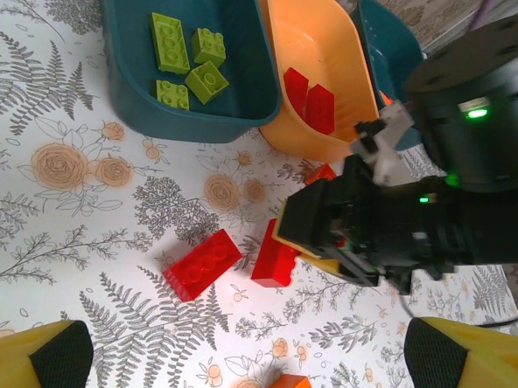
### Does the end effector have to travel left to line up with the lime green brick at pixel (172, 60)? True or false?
true

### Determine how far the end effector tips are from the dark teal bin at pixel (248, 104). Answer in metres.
The dark teal bin at pixel (248, 104) lies roughly 0.314 metres from the fingertips.

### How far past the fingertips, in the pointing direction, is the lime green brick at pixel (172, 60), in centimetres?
Measured along the approach axis, the fingertips are short of the lime green brick at pixel (172, 60) by 30.6 centimetres.

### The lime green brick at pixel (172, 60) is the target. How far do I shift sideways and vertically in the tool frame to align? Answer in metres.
The in-plane displacement from the gripper axis to the lime green brick at pixel (172, 60) amounts to 0.072 metres left and 0.058 metres up.

